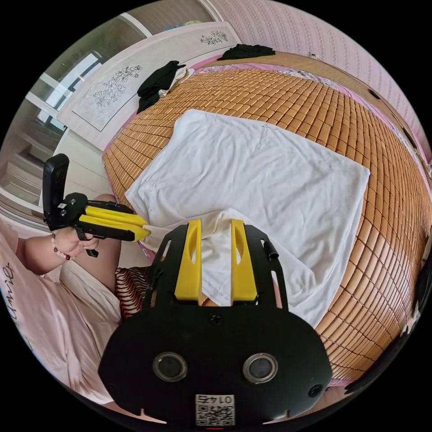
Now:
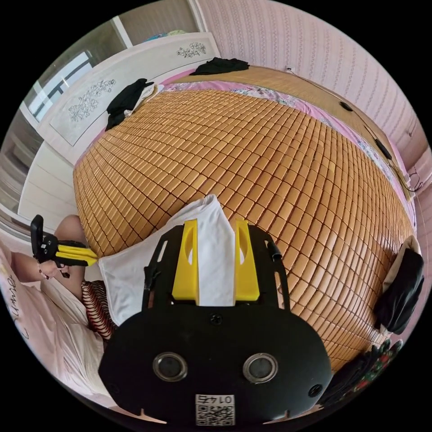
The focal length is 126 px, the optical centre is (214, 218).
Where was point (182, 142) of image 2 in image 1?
[248, 108]
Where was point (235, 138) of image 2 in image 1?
[302, 108]
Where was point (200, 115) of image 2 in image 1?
[255, 87]
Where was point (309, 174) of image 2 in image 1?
[370, 148]
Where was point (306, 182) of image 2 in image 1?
[371, 155]
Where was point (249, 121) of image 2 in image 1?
[308, 96]
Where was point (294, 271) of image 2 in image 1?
[380, 233]
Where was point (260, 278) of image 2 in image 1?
on the gripper
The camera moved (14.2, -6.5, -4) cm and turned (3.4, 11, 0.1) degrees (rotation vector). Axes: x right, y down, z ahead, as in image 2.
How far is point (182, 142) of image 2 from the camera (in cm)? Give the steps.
Same point in image 1: (248, 108)
Lens distortion: too large to triangulate
Depth by eye ~ 35.0 cm
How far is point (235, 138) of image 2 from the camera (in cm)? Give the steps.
Same point in image 1: (302, 108)
Lens distortion: too large to triangulate
Depth by eye ~ 32.4 cm
